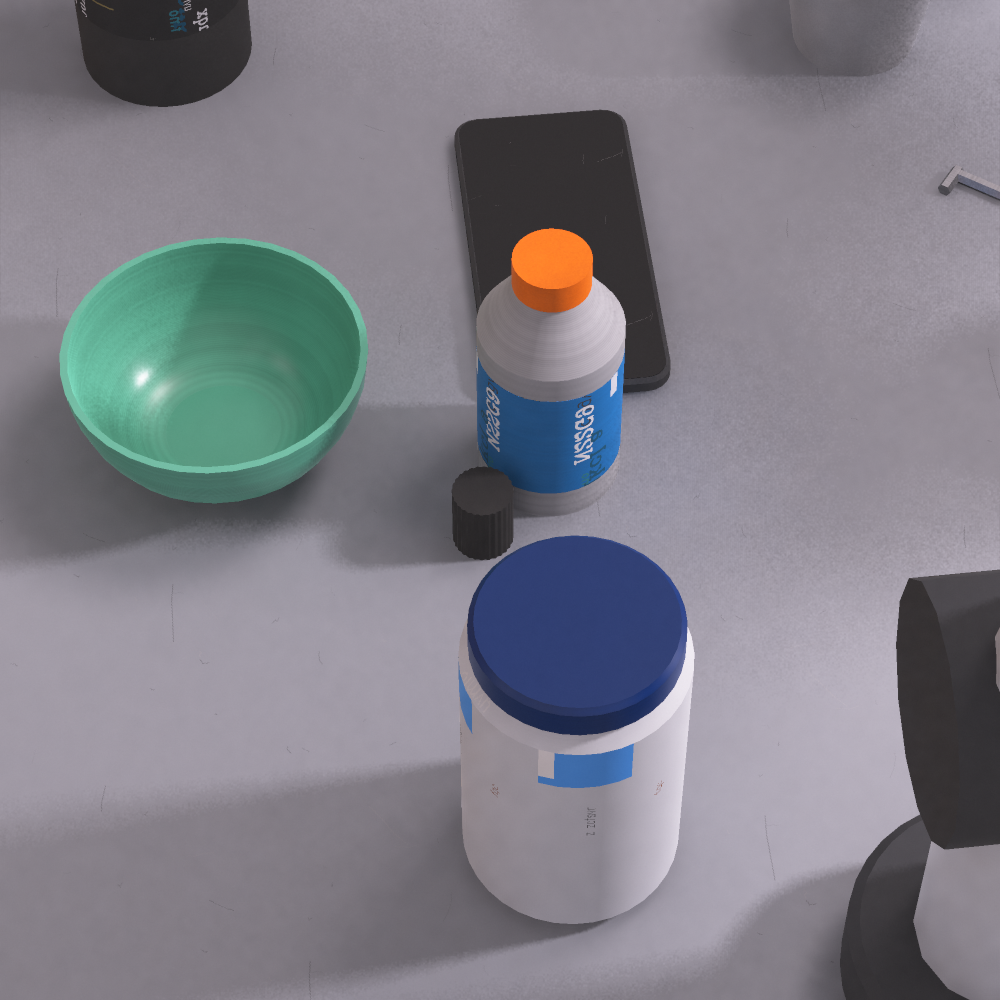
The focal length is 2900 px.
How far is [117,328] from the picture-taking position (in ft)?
3.829

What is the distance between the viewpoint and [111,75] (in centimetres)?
128.0

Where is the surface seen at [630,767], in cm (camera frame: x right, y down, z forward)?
(4.3, 8.8, 95.6)

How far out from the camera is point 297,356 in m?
1.180

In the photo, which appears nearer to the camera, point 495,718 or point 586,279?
point 495,718

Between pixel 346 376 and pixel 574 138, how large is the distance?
179 millimetres

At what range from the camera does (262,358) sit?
1.186 meters

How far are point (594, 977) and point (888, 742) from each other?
0.487 ft

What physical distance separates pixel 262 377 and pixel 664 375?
0.164 metres

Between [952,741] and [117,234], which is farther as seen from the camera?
[117,234]

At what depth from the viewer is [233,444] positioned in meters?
1.165

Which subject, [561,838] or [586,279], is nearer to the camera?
[561,838]

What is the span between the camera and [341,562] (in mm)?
1135

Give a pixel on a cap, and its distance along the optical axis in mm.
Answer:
(483, 513), 1113 mm

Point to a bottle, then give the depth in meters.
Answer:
(551,377), 1.081 meters

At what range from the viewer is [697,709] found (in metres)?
1.093

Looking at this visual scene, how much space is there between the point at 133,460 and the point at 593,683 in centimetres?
24.7

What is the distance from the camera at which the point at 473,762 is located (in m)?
0.984

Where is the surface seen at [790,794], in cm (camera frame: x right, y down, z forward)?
(10.7, 10.9, 107.0)
